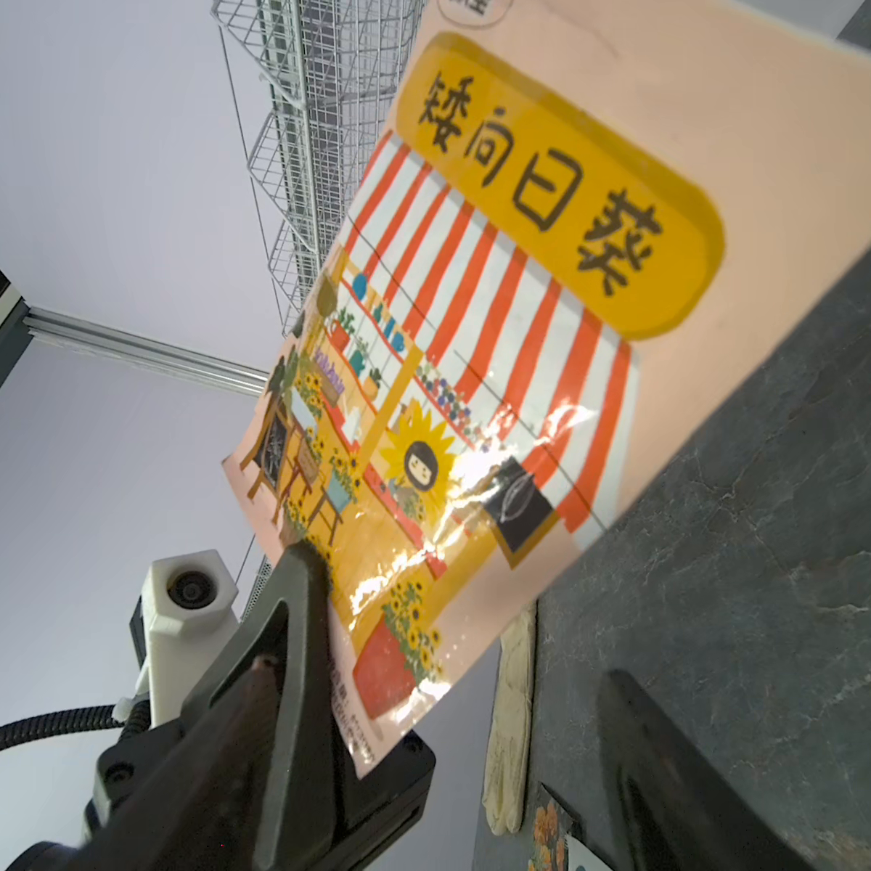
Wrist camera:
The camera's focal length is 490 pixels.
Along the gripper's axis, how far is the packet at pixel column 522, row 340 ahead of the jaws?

2.3 cm or so.

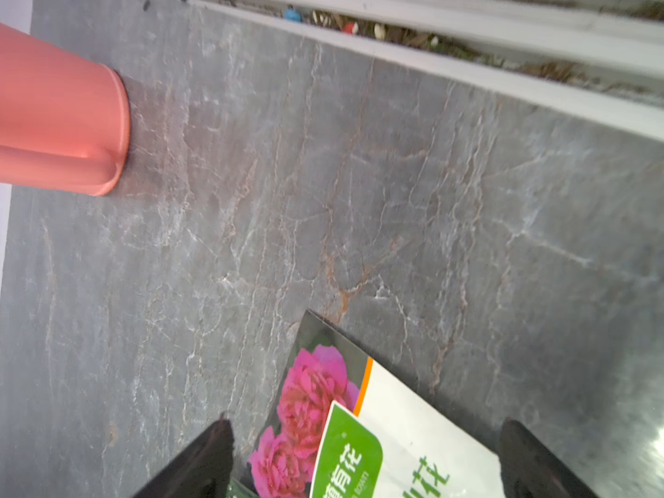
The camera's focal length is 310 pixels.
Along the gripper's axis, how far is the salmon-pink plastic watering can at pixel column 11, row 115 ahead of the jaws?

13.0 cm or so.

